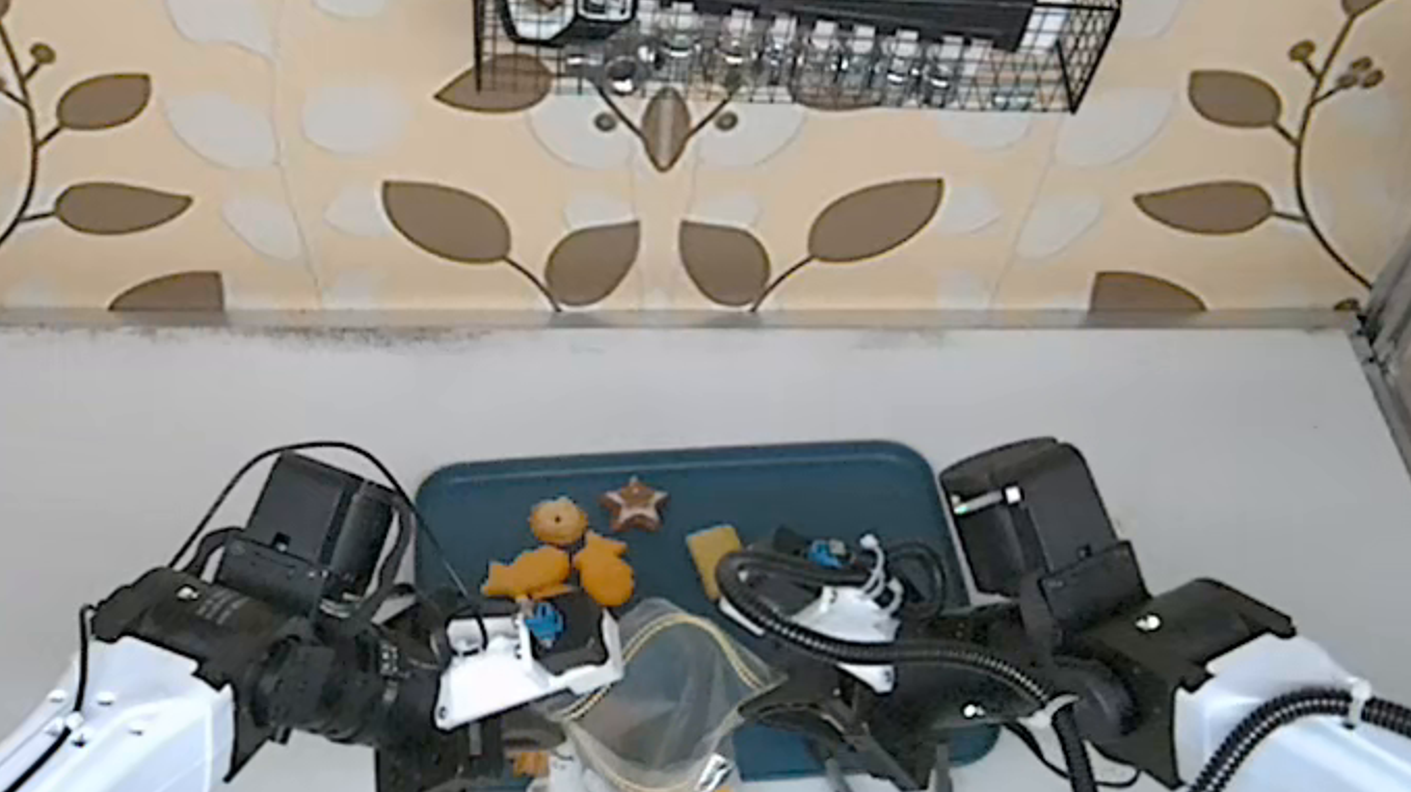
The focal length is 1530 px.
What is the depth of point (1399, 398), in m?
1.234
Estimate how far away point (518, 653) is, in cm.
70.2
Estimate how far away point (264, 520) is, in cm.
67.7
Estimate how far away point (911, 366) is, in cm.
122.4
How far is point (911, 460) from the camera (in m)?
1.133
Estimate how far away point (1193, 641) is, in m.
0.629
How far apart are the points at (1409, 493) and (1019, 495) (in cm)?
62.9
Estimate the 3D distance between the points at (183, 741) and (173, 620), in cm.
6.4
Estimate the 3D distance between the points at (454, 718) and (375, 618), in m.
0.067
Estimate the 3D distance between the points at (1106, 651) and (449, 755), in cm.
29.9
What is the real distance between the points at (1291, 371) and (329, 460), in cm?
85.3
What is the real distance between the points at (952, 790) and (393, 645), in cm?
41.0
